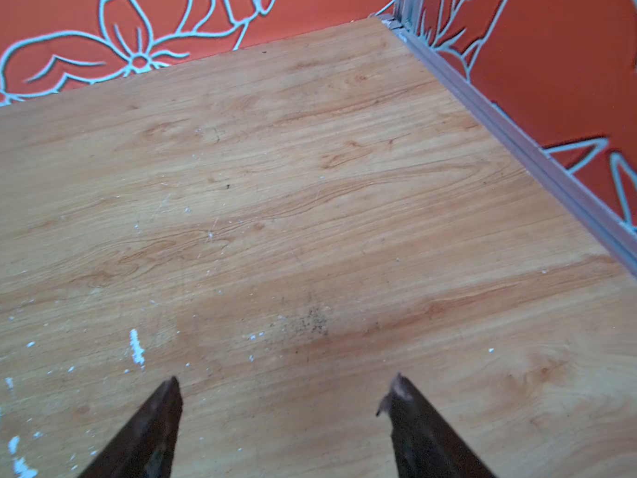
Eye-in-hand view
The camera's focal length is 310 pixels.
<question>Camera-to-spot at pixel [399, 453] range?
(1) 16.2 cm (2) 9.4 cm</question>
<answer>2</answer>
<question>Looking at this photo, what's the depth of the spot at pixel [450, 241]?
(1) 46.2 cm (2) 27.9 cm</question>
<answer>2</answer>
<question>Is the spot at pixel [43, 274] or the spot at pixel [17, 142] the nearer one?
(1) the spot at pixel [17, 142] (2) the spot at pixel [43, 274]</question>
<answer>2</answer>
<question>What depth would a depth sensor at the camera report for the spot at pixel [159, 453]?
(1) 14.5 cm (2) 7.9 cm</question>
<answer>2</answer>
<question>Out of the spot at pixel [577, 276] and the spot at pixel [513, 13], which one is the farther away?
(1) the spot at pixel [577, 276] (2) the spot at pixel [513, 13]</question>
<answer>2</answer>
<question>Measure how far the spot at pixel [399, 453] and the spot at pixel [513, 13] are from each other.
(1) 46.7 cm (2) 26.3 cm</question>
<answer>1</answer>
